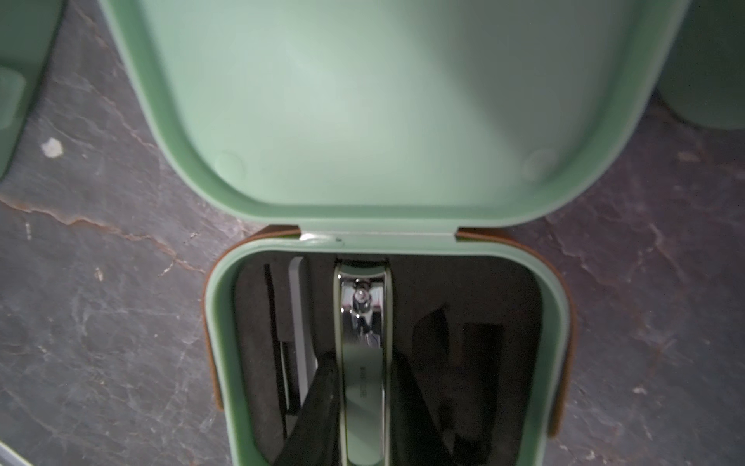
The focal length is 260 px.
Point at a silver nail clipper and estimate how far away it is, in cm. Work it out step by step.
Location: (363, 287)
Edges: (338, 364), (390, 364)
Size in pixels = 390 − 338 = 52 px
Real size ≈ 1.7 cm
Distance from the camera = focal length × real size / size in pixels = 260 × 1.7 / 52 = 8.5 cm
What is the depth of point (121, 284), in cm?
9.9
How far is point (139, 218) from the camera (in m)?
0.09
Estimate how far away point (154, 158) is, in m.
0.09
